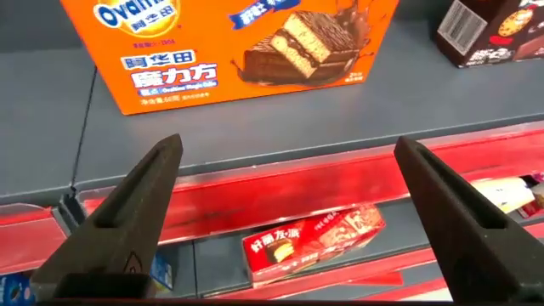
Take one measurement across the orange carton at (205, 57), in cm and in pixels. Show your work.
True size ~ 18.1 cm
Opposite edges: (93, 57), (374, 57)
Apparent size = 374 - 93 = 281 px
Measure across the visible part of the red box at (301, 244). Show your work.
True size ~ 24.2 cm
Opposite edges: (248, 263), (382, 218)
Apparent size = sqrt((382 - 248)**2 + (263 - 218)**2) = 141 px
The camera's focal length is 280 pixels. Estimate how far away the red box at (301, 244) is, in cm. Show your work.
Depth = focal length * true size / apparent size = 280 * 24.2 / 141 = 48.1 cm
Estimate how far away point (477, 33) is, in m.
0.216
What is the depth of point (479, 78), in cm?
23.3
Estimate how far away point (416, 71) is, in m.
0.234
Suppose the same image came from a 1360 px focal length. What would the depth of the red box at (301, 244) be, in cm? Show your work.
Depth = focal length * true size / apparent size = 1360 * 24.2 / 141 = 233.4 cm
